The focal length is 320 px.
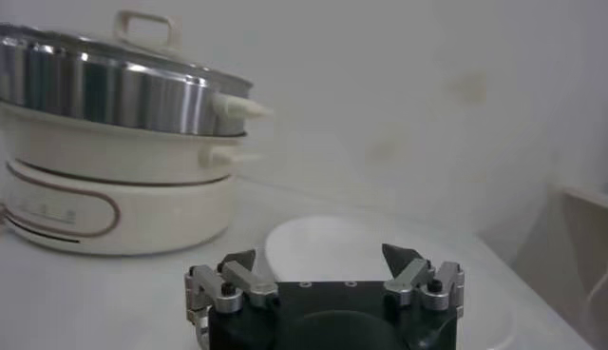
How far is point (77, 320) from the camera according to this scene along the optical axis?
0.267 m

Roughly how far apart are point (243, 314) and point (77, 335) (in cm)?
20.3

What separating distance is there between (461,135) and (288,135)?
390 millimetres

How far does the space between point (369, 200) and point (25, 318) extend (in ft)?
2.047

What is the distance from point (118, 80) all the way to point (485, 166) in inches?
27.45

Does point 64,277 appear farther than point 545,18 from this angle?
No

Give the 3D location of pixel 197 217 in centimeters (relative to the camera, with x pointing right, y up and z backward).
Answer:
(-13.9, -4.9, -39.7)

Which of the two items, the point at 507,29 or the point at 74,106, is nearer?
the point at 74,106

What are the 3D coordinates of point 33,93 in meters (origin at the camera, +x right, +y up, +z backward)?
(-0.262, 0.081, -0.300)

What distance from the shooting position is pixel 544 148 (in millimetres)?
663

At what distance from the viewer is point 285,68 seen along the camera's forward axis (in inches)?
29.43

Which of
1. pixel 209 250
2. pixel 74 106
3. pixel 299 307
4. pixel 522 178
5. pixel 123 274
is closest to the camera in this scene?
pixel 299 307

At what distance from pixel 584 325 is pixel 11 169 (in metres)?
1.073

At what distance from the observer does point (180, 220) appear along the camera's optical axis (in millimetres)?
381

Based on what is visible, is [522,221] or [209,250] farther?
[522,221]

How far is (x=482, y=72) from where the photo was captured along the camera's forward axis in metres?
0.657

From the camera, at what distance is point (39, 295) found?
0.286 metres

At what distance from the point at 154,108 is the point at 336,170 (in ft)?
1.600

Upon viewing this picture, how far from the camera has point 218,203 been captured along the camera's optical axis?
1.401 feet

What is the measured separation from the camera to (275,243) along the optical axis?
41.8 centimetres

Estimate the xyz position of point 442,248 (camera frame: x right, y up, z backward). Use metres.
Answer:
(0.233, -0.121, -0.542)

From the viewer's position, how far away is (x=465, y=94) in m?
0.670

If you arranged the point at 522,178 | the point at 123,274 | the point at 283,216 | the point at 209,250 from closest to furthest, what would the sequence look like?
the point at 123,274
the point at 209,250
the point at 283,216
the point at 522,178
